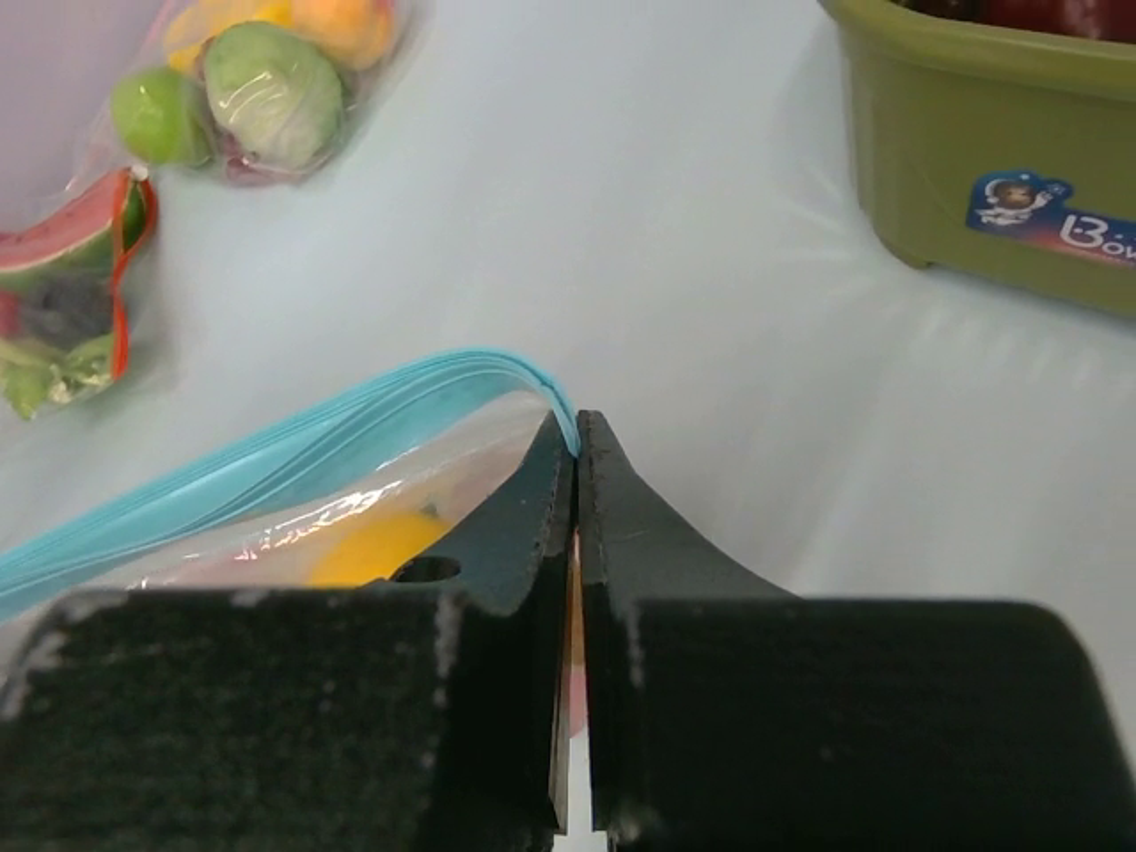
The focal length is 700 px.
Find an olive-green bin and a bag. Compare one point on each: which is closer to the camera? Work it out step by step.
Olive-green bin: pixel (955, 102), depth ≈ 24.1 cm
Bag: pixel (245, 89), depth ≈ 57.0 cm
Compare the depths: 24.1 < 57.0
Closer: olive-green bin
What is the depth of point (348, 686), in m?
0.037
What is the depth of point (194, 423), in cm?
51.8
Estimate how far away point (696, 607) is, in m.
0.039
